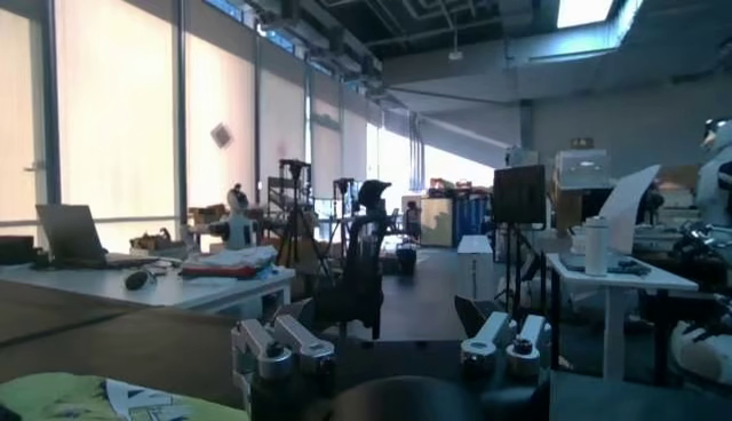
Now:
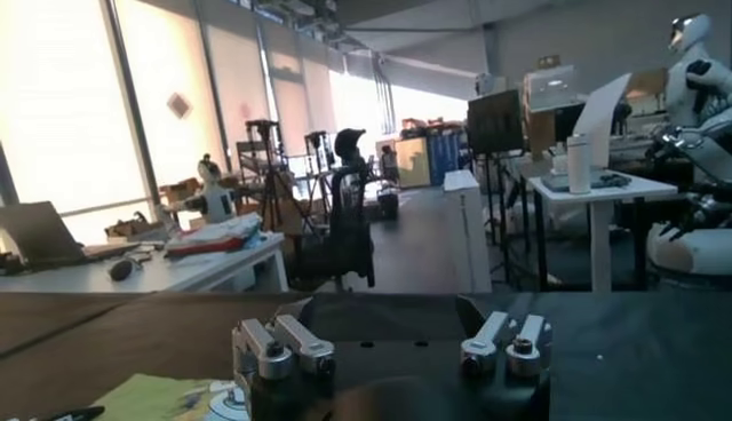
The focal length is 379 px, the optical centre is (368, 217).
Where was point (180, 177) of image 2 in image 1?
[209, 202]
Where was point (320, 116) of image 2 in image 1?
[352, 164]
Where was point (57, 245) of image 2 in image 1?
[84, 247]
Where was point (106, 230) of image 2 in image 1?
[131, 241]
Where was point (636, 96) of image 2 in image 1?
[670, 188]
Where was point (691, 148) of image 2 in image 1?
[721, 247]
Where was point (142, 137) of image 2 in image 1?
[183, 160]
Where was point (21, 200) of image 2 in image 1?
[63, 201]
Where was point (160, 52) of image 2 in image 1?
[216, 86]
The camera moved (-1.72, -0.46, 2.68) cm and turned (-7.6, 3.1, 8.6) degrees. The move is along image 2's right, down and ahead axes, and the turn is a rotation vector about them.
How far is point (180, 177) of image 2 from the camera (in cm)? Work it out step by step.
Match in image 1: (209, 202)
Lens distortion: small
Without the rotation = (209, 202) rotated by (7.6, -3.1, -8.6) degrees = (178, 177)
Shift in x = 178 - 180 = -2 px, too small to triangulate
Depth by eye: about 454.3 cm
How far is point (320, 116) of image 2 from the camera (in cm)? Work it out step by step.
Match in image 1: (352, 164)
Lens distortion: small
Without the rotation = (352, 164) rotated by (7.6, -3.1, -8.6) degrees = (319, 116)
Shift in x = 319 - 320 = -1 px, too small to triangulate
Depth by eye: about 720.5 cm
